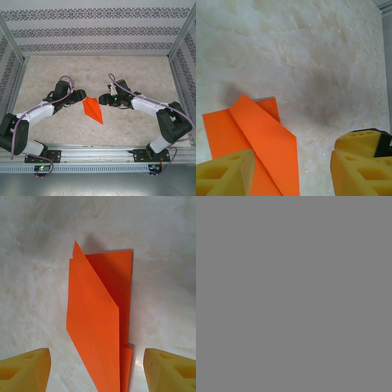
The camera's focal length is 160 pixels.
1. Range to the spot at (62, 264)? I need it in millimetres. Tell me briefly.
Close to 234 mm.
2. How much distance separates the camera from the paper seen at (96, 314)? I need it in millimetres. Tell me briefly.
174 mm, roughly.
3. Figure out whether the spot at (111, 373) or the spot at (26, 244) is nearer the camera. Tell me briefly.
That's the spot at (111, 373).
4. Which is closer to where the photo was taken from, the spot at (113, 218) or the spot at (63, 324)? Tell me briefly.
That's the spot at (113, 218).
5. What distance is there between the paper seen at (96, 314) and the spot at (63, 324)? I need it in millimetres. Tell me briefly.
Just about 77 mm.
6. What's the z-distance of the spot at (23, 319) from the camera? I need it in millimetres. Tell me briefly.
About 305 mm.
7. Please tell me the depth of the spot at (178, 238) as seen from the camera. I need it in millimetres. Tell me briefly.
Roughly 138 mm from the viewpoint.
